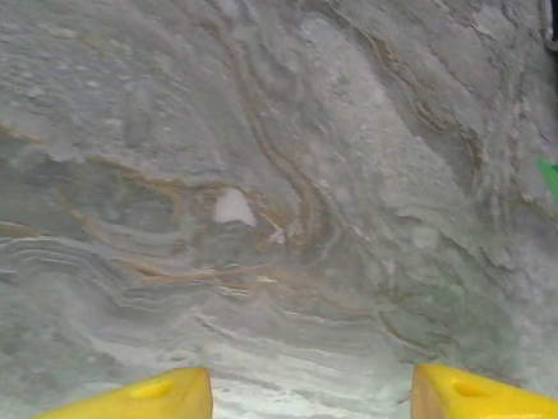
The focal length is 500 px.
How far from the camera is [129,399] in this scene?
0.255 ft

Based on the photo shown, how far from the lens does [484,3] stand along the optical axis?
0.392 metres

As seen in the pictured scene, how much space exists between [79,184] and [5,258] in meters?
0.039

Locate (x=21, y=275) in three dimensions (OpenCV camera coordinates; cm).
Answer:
(-9.5, 2.4, 18.9)

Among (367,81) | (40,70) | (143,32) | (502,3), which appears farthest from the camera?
(502,3)

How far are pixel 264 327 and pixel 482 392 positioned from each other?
0.170m

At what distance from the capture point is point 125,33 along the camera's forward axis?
227 millimetres

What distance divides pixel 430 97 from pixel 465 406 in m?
0.294

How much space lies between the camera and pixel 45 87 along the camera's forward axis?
205 mm

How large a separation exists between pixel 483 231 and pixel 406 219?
0.076 m

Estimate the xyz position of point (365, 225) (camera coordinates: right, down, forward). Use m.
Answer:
(0.050, 0.009, 0.285)

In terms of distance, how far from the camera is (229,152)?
245mm

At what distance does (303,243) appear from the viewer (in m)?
0.260

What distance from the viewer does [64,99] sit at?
20.8 centimetres

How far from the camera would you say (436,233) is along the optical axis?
0.316 meters

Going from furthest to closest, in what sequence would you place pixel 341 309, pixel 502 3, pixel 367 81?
pixel 502 3, pixel 367 81, pixel 341 309

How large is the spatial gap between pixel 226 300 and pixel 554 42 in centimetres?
38.4

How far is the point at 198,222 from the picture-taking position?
0.231 meters

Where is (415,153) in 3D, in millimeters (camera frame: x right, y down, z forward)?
(88, -36, 318)

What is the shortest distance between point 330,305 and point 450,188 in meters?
0.129

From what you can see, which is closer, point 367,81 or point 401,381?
point 401,381

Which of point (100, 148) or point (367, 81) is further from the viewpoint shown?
point (367, 81)

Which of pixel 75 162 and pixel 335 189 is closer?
pixel 75 162
